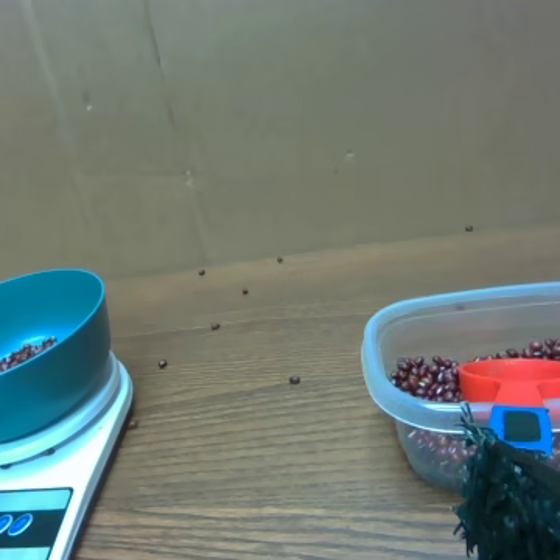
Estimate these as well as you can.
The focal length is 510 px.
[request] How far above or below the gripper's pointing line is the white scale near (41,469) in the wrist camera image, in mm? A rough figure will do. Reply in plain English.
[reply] Shift 188 millimeters down to line up.
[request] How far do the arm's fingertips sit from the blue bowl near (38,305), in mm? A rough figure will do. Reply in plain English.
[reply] Estimated at 398 millimeters.
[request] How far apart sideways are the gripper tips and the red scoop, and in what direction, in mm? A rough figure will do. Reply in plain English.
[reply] My estimate is 140 millimeters to the right.
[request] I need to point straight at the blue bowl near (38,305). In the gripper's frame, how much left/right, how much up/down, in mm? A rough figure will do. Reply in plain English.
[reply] It's 172 millimeters to the left and 140 millimeters down.
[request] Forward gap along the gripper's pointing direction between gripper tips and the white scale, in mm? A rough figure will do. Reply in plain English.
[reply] About 183 millimeters along the axis.
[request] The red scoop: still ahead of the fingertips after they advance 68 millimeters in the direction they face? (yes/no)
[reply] Yes.
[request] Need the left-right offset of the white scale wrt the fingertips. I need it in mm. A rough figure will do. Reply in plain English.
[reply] Best guess: 126 millimeters to the left.
